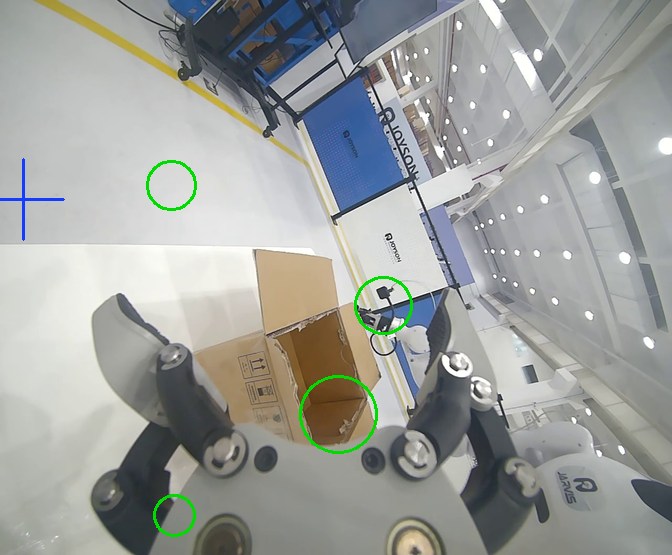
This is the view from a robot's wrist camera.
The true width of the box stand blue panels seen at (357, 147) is 0.88 m.
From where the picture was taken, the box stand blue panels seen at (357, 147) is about 3.17 m away.
